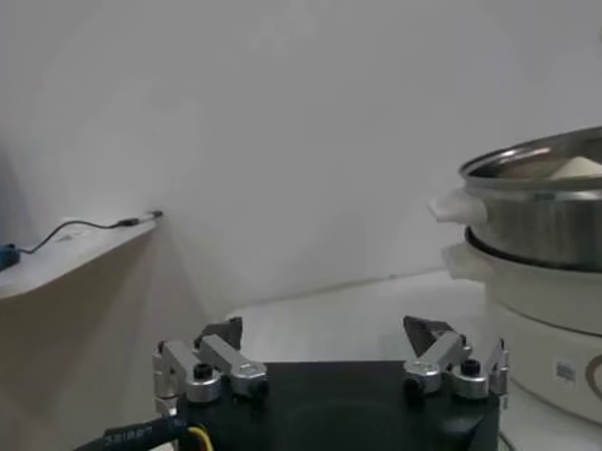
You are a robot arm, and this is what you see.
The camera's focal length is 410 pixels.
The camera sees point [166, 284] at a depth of 82 centimeters.
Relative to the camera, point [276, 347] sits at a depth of 61 centimeters.
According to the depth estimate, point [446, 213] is 39 centimeters from the camera.
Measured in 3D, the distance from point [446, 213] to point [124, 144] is 61 centimeters.
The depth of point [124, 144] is 76 centimeters.
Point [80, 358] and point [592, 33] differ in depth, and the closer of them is point [592, 33].
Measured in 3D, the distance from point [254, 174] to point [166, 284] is 29 centimeters.
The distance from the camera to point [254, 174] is 75 centimeters.
